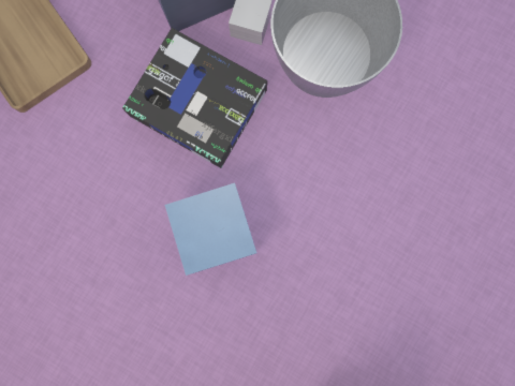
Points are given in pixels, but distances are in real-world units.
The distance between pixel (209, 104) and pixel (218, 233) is 8.6 cm.
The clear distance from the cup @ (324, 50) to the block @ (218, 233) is 7.3 cm.
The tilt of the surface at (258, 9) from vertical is 90 degrees.
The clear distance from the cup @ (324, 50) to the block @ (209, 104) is 1.2 cm.
